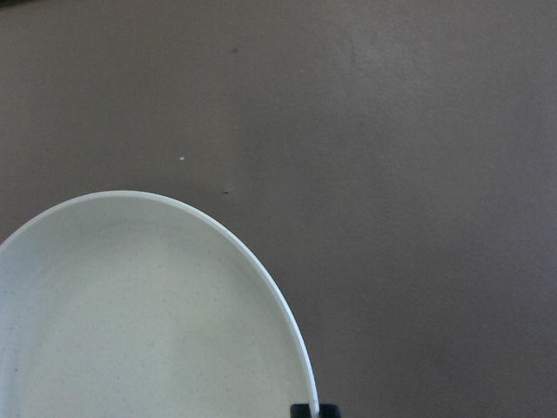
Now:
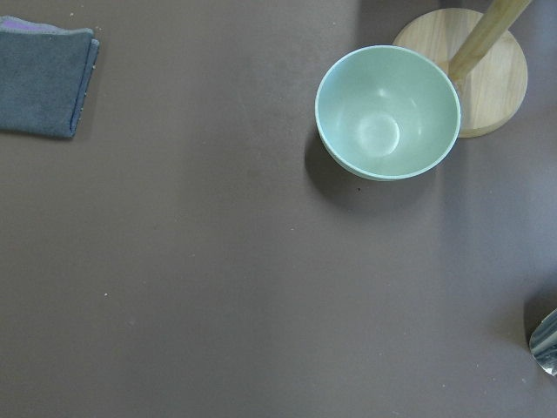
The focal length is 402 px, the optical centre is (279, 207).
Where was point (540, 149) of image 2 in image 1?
out of view
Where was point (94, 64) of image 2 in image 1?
out of view
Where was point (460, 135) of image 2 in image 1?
out of view
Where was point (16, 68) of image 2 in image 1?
out of view
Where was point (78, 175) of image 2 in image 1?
[121, 18]
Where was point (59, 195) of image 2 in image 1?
[100, 50]
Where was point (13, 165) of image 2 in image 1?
[39, 34]
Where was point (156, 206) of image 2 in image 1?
[234, 23]
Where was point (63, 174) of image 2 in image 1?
[102, 24]
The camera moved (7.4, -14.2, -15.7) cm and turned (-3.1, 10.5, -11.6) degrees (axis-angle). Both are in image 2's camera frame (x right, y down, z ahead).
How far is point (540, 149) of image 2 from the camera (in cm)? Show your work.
Same point in image 1: out of view, so can't triangulate
Depth ≈ 41.7 cm
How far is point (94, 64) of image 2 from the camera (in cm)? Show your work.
Same point in image 1: out of view, so can't triangulate
Depth ≈ 43.9 cm
